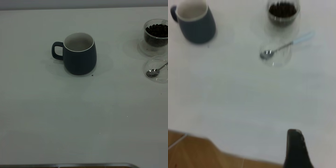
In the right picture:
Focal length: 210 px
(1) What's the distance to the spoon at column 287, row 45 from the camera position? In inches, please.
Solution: I'd estimate 23.0 in.
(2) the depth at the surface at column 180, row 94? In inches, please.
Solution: Roughly 20.9 in.
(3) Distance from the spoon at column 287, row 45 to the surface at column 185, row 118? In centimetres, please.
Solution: It's about 32.4 cm.
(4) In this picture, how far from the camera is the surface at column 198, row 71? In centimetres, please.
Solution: The surface at column 198, row 71 sits about 56.0 cm away.
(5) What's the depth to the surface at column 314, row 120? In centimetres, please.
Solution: 48.2 cm.
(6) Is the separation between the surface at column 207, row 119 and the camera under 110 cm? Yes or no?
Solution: yes
